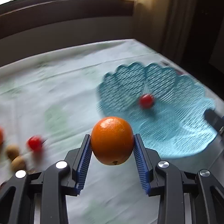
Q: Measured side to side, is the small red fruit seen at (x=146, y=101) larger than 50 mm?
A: no
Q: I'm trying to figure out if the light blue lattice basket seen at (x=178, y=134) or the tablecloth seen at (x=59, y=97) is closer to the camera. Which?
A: the light blue lattice basket
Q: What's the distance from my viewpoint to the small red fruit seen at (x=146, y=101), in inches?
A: 10.1 in
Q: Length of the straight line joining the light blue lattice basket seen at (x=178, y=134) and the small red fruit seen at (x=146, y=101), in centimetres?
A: 8.4 cm
